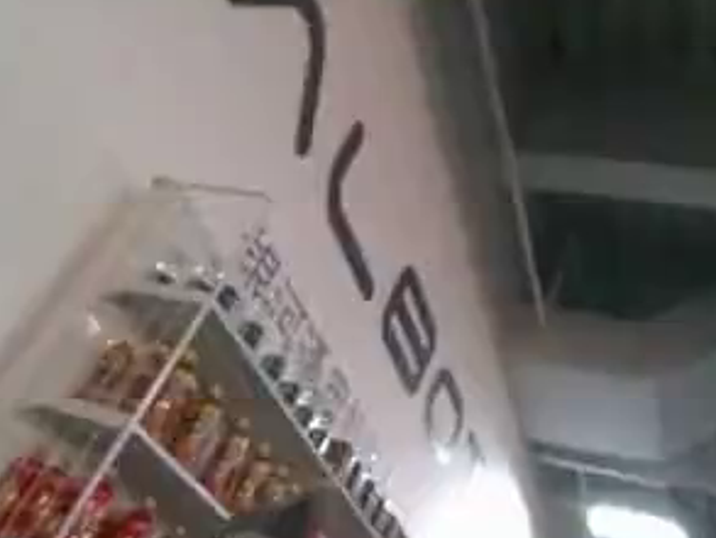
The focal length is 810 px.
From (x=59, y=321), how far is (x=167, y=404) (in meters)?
0.318

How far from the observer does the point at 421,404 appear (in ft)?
14.627

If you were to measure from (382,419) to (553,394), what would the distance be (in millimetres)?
2345

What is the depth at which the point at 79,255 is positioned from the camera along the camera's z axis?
2109mm

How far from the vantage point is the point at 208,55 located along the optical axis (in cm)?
241.3

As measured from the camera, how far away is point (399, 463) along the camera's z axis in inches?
170.93

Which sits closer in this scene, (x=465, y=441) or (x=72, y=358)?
(x=72, y=358)

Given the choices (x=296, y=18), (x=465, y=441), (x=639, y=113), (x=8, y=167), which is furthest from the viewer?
(x=465, y=441)

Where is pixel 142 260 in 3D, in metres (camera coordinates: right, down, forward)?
(-0.535, -0.018, 2.132)

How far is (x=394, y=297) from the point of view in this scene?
153.35 inches

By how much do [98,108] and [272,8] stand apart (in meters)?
0.794

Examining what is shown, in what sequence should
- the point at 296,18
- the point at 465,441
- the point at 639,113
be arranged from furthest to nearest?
the point at 465,441, the point at 639,113, the point at 296,18

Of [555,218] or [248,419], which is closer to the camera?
[248,419]

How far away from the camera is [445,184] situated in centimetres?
423.0

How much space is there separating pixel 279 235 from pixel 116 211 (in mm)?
798

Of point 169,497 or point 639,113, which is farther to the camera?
point 639,113

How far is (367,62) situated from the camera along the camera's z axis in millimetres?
3248

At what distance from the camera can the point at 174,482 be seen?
79.03 inches

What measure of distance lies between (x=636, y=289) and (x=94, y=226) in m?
4.601

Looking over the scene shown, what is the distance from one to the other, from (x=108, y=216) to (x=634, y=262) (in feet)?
14.534

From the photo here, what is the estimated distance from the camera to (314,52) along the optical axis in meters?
2.896

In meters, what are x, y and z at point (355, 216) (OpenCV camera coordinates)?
(0.000, -0.211, 3.385)

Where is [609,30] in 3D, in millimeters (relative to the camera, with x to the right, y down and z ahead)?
(1375, -1294, 4345)
